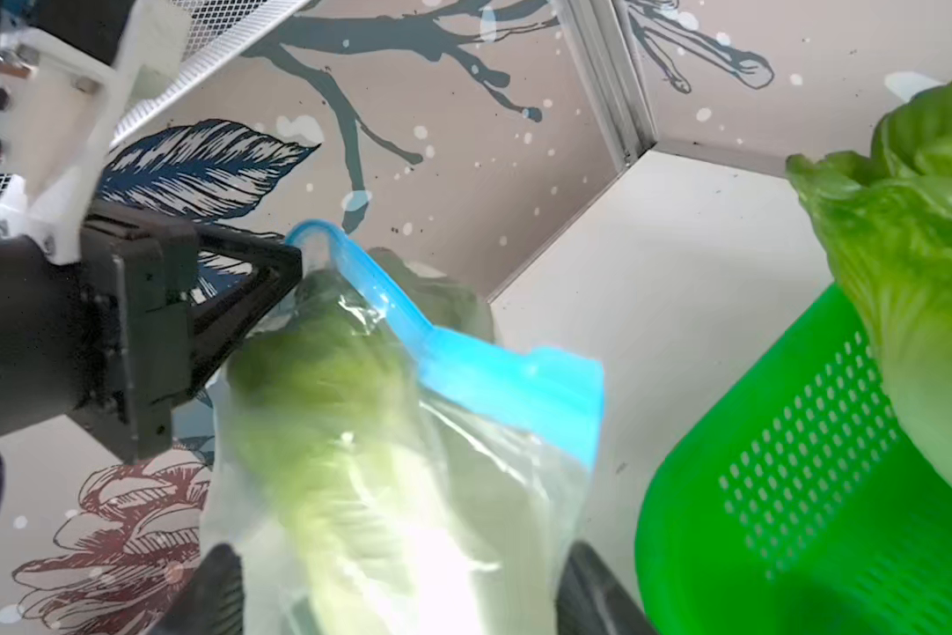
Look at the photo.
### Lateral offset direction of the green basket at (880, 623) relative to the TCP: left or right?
Right.

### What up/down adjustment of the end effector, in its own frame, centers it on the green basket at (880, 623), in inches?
Down by 7.1 inches.

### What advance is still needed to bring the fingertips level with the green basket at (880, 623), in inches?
4.2 inches.

